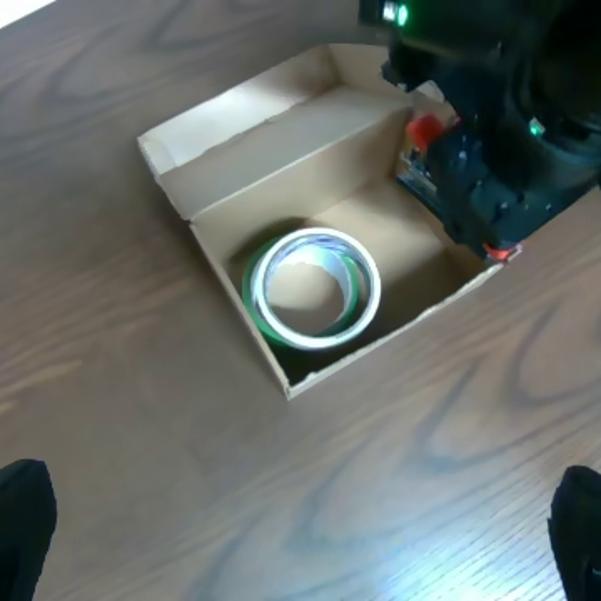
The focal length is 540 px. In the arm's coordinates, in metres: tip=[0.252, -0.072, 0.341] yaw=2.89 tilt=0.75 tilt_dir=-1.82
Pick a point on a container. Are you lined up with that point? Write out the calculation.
Container: at (247, 134)
Where the gripper would land if lowered straight down: (297, 471)
Offset right in the picture: about -0.048 m
Offset up in the picture: about 0.293 m
Picture right, in the arm's axes = (cos(yaw), sin(yaw)) = (cos(2.89), sin(2.89)) = (-0.969, 0.249)
Picture up, in the arm's axes = (-sin(yaw), cos(yaw)) = (-0.249, -0.969)
Move = offset right * picture right + offset up * picture up = -0.048 * (-0.969, 0.249) + 0.293 * (-0.249, -0.969) = (-0.026, -0.296) m
Target = tip + move = (0.252, -0.072) + (-0.026, -0.296) = (0.226, -0.368) m
Distance to move = sqrt((-0.026)^2 + (-0.296)^2) = 0.297 m
Lined up (within 0.02 m)? 0.297 >= 0.02, so no
